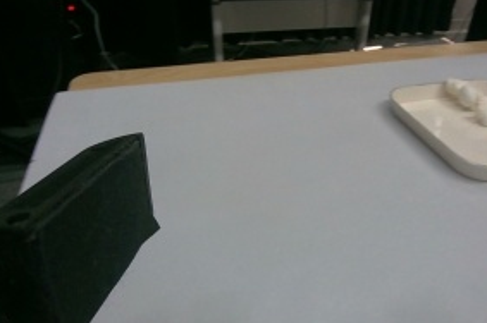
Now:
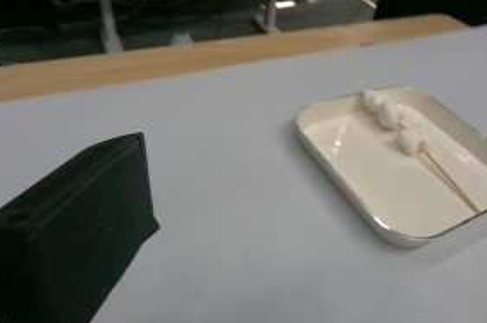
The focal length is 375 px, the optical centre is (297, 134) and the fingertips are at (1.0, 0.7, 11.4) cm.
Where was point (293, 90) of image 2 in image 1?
[387, 82]
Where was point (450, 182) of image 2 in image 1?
out of view
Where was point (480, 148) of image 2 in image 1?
out of view
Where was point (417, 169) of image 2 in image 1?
out of view
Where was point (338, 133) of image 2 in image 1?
[424, 109]
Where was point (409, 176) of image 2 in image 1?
[485, 140]
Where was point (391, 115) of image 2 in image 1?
[470, 96]
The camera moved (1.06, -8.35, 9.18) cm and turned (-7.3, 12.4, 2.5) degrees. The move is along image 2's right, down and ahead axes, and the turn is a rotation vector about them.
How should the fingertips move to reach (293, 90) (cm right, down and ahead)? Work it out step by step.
Same point in image 1: (387, 82)
Lens distortion: small
Corrected for the turn = (387, 82) rotated by (7.3, -12.4, -2.5) degrees = (302, 32)
Disparity in y = 32 - 90 = -58 px
Pixels from centre = 32 - 134 = -102 px
Depth = (focal length · move down - pixels from centre · move ahead) / disparity = (375 · (-8.35) - (-102) · 9.18) / (-58) = (-3131.25 - (-936.36)) / (-58) = -2194.89 / (-58) = 37.8 cm
Right of the camera = (x - centre x) · depth / focal length = (293 - 297) · 37.8 / 375 = -0.4 cm
Down from the camera = (y - centre y) · depth / focal length = (90 - 134) · 37.8 / 375 = -4.4 cm
Offset = (right, down, depth) - fingertips = (-0.4, -4.4, 37.8) - (1.0, 0.7, 11.4) = (-1.4, -5.1, 26.4) cm
Between the fingers? no
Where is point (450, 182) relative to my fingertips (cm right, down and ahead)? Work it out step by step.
Same point in image 1: out of view, so can't triangulate
Depth by eye ≈ 29.8 cm
Right of the camera = (x - centre x) · depth / focal length = (450 - 297) · 29.8 / 375 = 12.2 cm
Down from the camera = (y - centre y) · depth / focal length = (182 - 134) · 29.8 / 375 = 3.8 cm
Offset = (right, down, depth) - fingertips = (12.2, 3.8, 29.8) - (1.0, 0.7, 11.4) = (11.2, 3.1, 18.4) cm
Between the fingers? no
